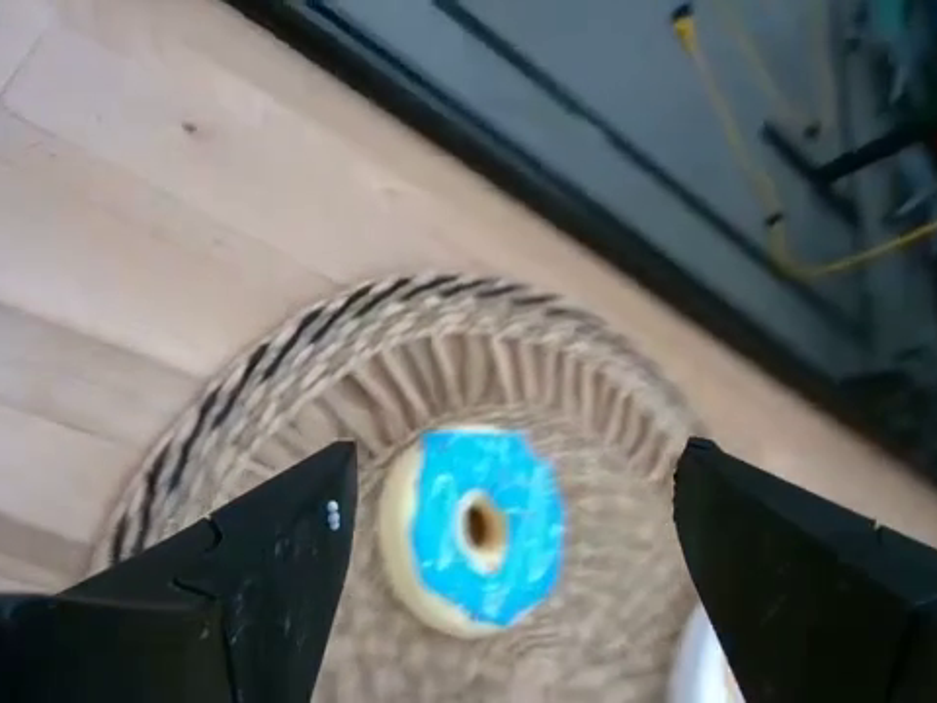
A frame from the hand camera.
<question>How far does the hand have to reach forward to get level with the blue sprinkled donut?</question>
<answer>107 millimeters.</answer>
<question>Which way in the onboard image, up or down, gets the tool pointing at the blue sprinkled donut?</question>
<answer>Down.</answer>
